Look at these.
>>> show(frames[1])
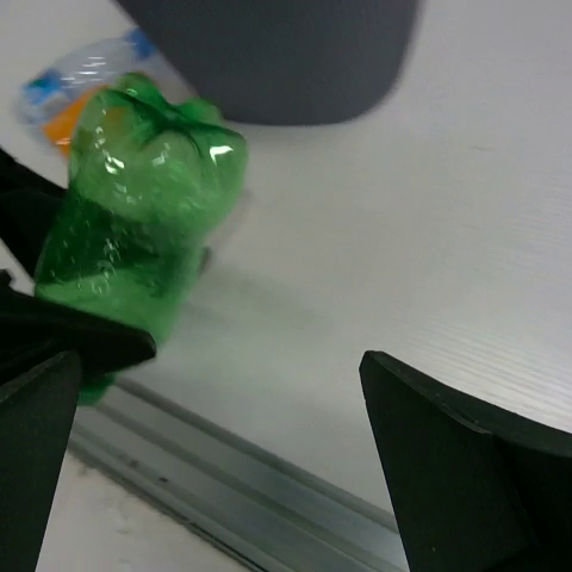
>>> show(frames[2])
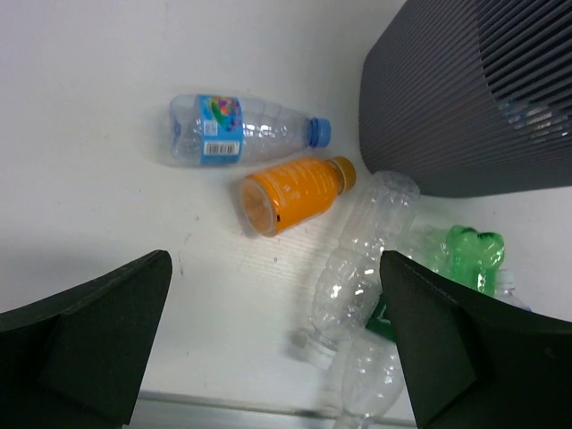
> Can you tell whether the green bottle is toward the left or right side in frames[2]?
right
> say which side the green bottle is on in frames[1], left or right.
left
